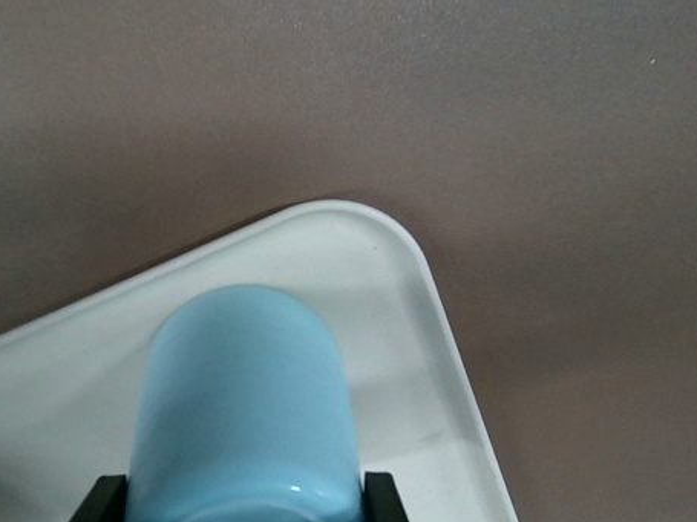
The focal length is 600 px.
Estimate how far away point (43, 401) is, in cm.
20.3
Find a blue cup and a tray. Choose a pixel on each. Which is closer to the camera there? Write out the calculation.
Blue cup: pixel (245, 469), depth ≈ 12.8 cm
Tray: pixel (402, 300), depth ≈ 20.3 cm
Comparison: 12.8 < 20.3
Closer to the camera: blue cup
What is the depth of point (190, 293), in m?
0.196
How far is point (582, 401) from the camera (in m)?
0.224
